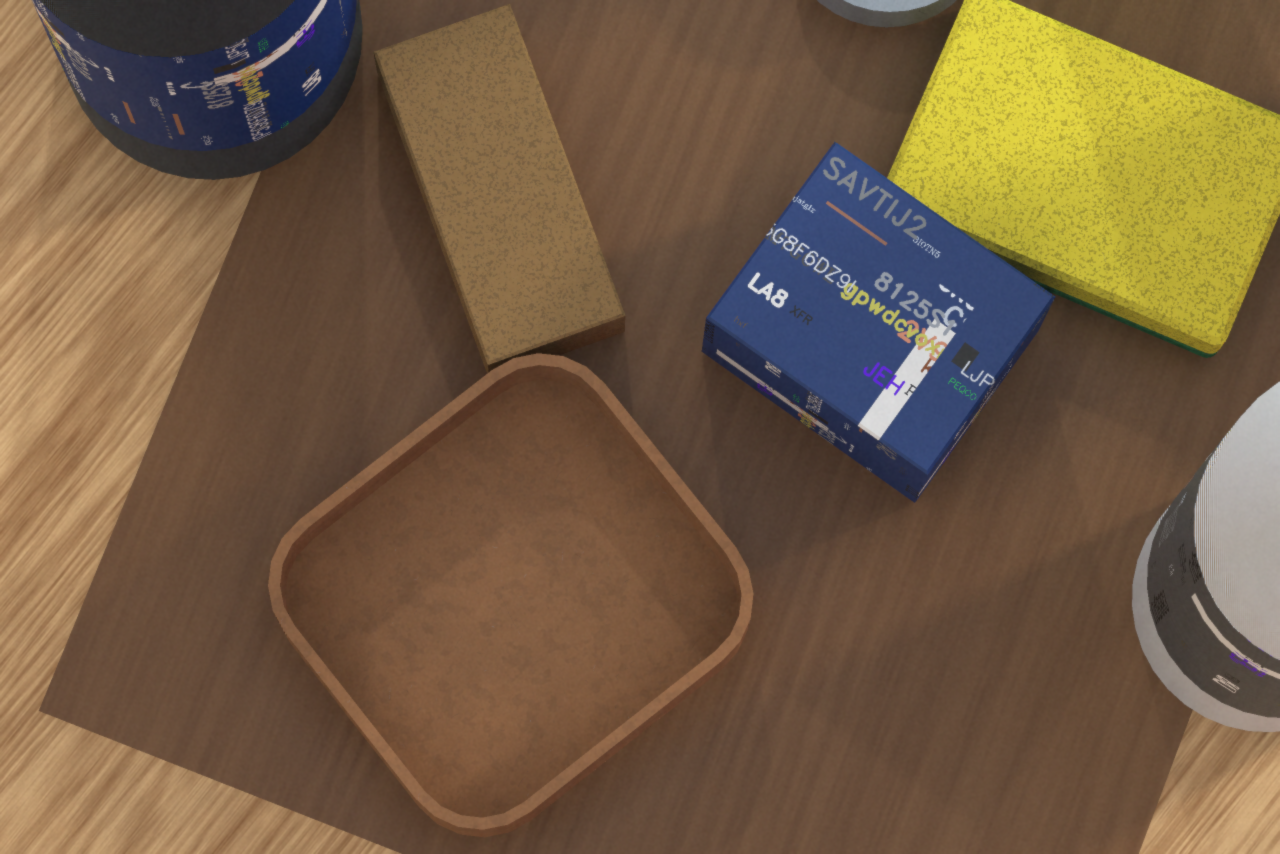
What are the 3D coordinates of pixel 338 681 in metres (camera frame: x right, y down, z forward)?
(-0.085, 0.071, 1.423)

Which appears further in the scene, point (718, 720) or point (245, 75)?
point (718, 720)

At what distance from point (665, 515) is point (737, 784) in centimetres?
8.0

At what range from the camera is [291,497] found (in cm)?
145.9

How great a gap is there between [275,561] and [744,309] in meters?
0.150

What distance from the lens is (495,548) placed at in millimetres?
1454

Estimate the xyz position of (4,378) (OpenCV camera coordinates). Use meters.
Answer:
(-0.183, -0.014, 1.464)

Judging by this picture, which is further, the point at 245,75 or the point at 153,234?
the point at 153,234

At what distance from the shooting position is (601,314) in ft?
4.725

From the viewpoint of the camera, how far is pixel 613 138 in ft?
4.845

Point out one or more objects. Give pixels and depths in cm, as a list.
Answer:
- tray (511, 594): 145.2 cm

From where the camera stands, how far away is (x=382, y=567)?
1.453m

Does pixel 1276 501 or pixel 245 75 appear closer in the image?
pixel 1276 501

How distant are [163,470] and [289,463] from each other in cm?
3.6

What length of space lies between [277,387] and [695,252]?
127 millimetres

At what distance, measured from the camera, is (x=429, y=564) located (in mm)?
1453

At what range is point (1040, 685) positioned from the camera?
57.19 inches

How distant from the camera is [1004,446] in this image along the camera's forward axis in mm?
1464
